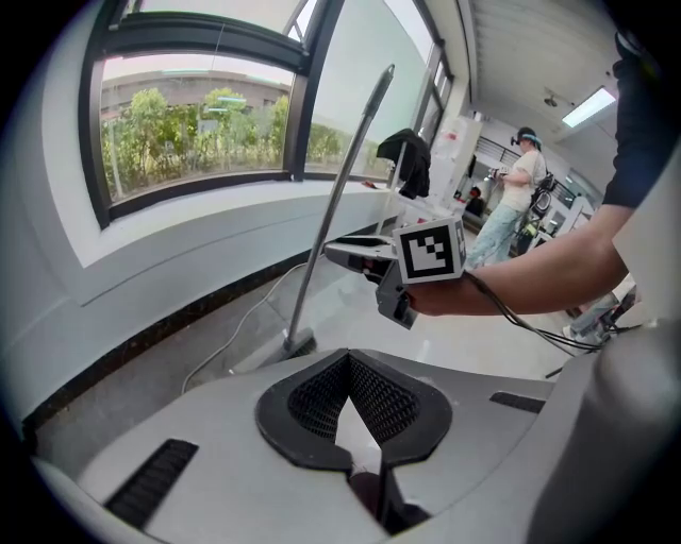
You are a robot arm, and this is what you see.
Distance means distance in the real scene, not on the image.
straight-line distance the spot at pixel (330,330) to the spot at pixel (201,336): 19.2in
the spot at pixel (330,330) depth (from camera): 24.0in
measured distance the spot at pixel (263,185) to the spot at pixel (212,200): 11.0in
